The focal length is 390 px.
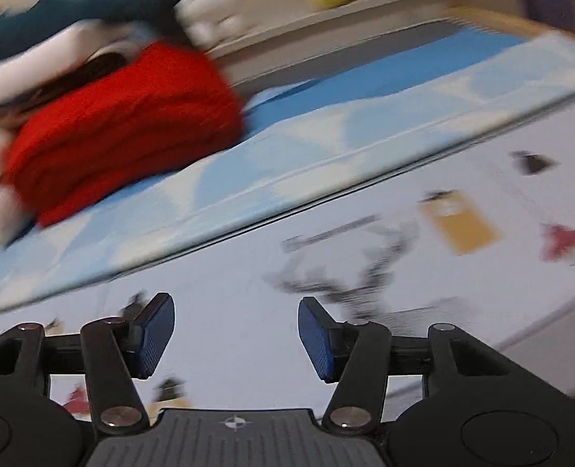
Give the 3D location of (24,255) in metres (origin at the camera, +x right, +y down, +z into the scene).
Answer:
(-0.583, 0.056, 0.724)

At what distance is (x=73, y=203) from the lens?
2.567 feet

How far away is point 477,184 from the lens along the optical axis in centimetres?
48.2

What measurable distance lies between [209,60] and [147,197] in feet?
1.23

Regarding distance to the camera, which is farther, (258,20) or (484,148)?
(258,20)

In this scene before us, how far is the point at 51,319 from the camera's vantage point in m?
0.53

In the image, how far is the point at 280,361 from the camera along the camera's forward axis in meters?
0.38

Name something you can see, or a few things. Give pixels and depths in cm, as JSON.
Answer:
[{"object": "patterned bedspread", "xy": [345, 259], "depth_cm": 46.2}, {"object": "blue plush", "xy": [74, 20], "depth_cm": 72.6}, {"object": "red folded knit", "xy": [126, 134], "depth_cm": 71.2}]

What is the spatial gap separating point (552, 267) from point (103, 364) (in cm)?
42.4

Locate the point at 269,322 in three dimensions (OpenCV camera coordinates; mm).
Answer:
(-19, 98, 424)

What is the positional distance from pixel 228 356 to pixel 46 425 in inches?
14.51

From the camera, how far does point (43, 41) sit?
727mm

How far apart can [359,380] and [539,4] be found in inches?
51.80

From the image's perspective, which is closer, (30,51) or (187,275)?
(187,275)

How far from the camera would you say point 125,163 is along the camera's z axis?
0.76 metres

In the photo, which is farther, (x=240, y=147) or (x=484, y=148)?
(x=240, y=147)

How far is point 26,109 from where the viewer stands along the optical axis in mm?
738

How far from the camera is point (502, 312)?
0.33m
